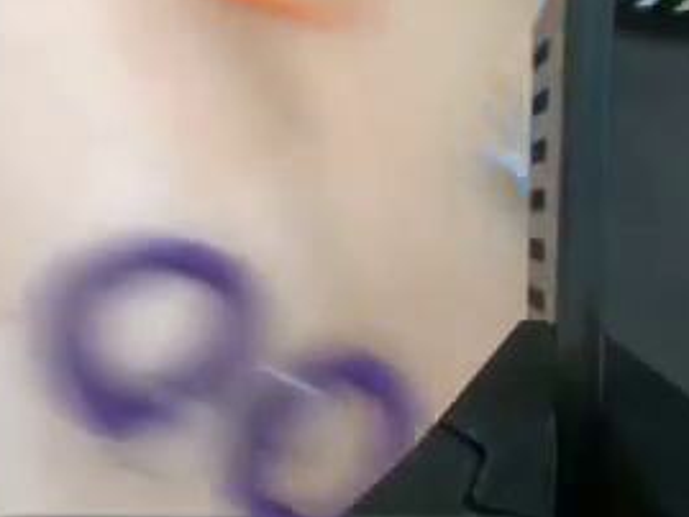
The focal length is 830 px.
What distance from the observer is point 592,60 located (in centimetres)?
8.5

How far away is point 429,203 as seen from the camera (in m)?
0.245

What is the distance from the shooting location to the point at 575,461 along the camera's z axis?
84 mm

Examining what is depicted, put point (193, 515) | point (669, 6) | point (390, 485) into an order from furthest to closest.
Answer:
point (193, 515)
point (669, 6)
point (390, 485)

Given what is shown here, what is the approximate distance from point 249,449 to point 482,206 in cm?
9.5

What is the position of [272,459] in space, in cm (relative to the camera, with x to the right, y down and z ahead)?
(-1.8, 5.3, 23.0)

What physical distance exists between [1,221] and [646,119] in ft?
0.560

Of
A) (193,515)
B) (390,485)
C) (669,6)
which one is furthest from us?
(193,515)

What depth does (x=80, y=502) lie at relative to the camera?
0.226 meters

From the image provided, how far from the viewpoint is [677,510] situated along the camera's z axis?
5.8cm

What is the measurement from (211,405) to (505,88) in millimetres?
127

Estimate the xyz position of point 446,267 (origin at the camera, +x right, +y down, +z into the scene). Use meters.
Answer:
(0.031, 0.002, 0.242)

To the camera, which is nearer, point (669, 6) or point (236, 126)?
point (669, 6)

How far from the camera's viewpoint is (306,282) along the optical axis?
0.782ft

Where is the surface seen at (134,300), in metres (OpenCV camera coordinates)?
(-0.054, 0.011, 0.234)

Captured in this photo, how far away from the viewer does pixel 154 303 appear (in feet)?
0.769

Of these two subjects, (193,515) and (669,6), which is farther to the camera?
(193,515)

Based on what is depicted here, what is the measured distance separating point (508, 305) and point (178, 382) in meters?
0.094

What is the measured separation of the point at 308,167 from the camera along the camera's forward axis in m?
0.244

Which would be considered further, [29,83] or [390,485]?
[29,83]

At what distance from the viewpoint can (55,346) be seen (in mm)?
231

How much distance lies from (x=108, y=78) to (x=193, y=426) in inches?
3.90

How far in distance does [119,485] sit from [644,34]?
170 mm
